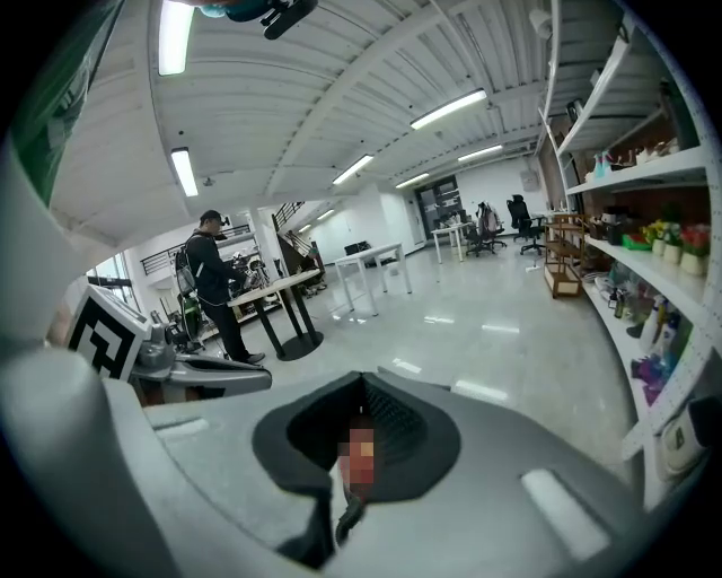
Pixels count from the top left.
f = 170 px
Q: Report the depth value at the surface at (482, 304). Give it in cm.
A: about 157.9 centimeters
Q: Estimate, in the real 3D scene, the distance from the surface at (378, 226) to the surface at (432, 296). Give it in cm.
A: about 402.7 centimeters
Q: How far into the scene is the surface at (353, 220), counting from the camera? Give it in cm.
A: about 596.0 centimeters
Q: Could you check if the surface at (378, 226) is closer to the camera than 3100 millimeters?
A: no
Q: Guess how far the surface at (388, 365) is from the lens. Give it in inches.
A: about 46.7 inches
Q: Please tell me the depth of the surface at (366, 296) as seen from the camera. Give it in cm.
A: about 293.6 centimeters
